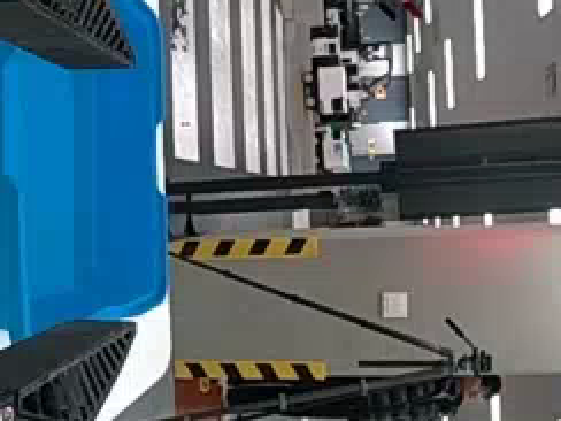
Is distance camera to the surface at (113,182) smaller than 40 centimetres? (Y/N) N.
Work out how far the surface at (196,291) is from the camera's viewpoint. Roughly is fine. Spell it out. Two hundred sixty-four centimetres.
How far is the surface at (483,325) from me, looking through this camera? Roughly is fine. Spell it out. Two hundred forty-one centimetres.
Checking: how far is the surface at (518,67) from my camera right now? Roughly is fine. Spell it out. Four hundred seventy-five centimetres.
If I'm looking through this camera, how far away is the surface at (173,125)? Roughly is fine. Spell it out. Two hundred eighty-two centimetres.
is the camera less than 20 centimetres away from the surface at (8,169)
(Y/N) N.
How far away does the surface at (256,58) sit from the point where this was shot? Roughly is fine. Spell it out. Five hundred five centimetres.
